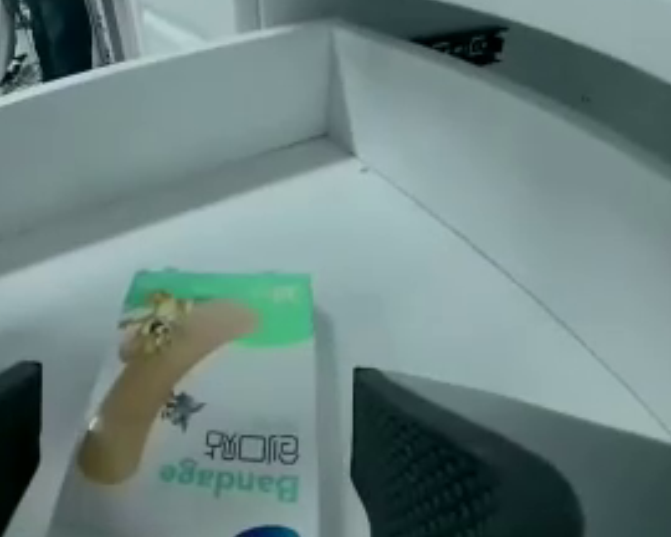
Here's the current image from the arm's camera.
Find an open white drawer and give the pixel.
<493, 292>

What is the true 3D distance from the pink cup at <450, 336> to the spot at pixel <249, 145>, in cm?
not in view

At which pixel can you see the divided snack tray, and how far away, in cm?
divided snack tray not visible

